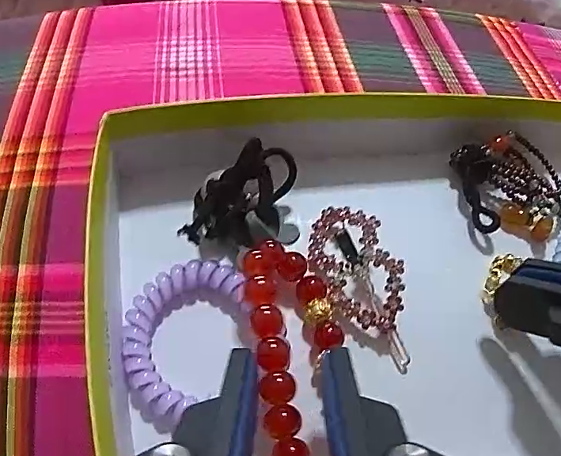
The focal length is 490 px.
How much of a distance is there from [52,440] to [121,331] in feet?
0.137

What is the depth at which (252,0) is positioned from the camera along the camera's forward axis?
27.3 cm

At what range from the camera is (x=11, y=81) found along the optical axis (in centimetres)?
21.1

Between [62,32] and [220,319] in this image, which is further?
[62,32]

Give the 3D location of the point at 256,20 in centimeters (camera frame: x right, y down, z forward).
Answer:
(-1.4, -11.8, 25.9)

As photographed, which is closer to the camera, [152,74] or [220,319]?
[220,319]

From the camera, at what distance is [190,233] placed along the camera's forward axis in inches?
6.39

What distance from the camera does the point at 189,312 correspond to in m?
0.155

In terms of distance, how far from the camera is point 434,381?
15.0 cm

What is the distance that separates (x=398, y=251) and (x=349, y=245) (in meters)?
0.021

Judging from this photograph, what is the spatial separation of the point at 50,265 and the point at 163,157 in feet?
0.187

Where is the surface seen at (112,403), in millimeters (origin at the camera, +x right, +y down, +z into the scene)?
(-45, 46, 118)

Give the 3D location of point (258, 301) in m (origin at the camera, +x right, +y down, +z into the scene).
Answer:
(-0.007, 0.023, 0.150)

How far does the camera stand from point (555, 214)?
198 mm

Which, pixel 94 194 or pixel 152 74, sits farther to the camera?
pixel 152 74

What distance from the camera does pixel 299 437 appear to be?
135 millimetres

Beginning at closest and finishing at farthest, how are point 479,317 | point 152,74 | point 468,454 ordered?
point 468,454
point 479,317
point 152,74

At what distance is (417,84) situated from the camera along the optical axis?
24.6cm

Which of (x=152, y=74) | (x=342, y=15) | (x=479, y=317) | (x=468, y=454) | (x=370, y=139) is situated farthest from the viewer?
(x=342, y=15)

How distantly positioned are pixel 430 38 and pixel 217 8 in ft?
0.429

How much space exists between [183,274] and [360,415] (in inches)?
3.25

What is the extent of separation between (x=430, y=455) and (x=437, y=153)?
0.153 metres

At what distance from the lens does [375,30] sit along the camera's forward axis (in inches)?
10.65
